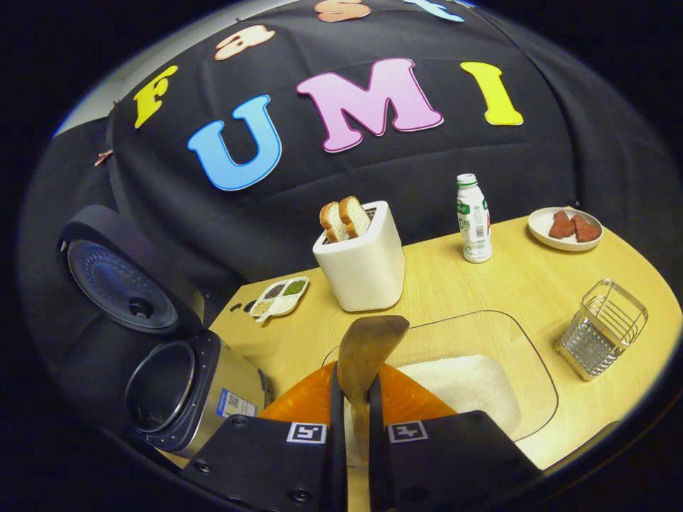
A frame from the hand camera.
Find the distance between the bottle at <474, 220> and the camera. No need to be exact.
39 cm
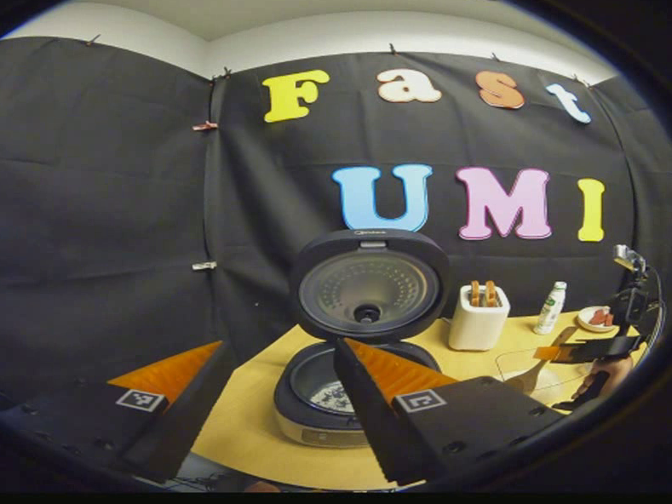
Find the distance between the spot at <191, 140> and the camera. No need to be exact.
91 cm
